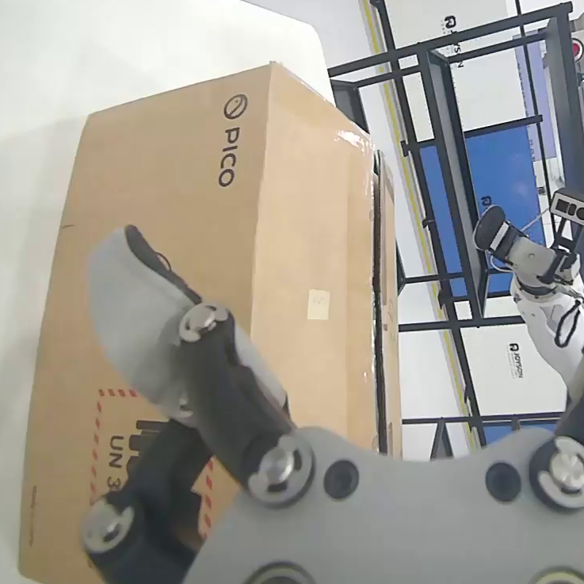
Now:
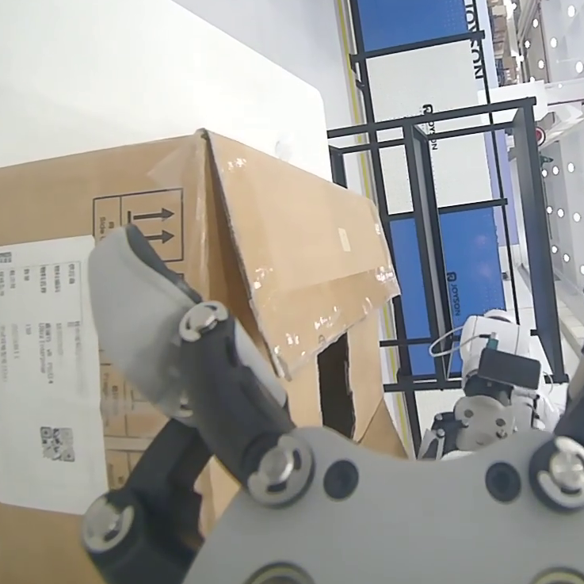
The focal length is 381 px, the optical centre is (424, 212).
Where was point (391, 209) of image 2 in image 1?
[419, 136]
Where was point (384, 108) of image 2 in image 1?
[403, 26]
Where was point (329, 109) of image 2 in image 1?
[342, 35]
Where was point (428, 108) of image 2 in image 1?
[450, 20]
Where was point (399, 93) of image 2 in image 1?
[418, 6]
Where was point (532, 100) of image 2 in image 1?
[567, 6]
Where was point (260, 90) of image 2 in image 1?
[239, 44]
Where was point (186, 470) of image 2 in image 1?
on the gripper
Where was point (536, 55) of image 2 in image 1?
out of view
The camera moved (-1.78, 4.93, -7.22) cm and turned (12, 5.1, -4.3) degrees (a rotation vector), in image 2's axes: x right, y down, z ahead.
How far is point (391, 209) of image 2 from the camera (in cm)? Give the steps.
In image 1: (419, 136)
Lens distortion: small
Without the rotation = (419, 136) rotated by (-12, -5.1, 4.3) degrees = (388, 215)
Shift in y = 215 - 209 = 6 px, too small to triangulate
Depth by eye ~ 322.1 cm
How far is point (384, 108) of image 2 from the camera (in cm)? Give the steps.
In image 1: (403, 26)
Lens distortion: small
Without the rotation = (403, 26) rotated by (-12, -5.1, 4.3) degrees = (382, 114)
Shift in y = 114 - 108 = 6 px, too small to triangulate
Depth by eye ~ 312.2 cm
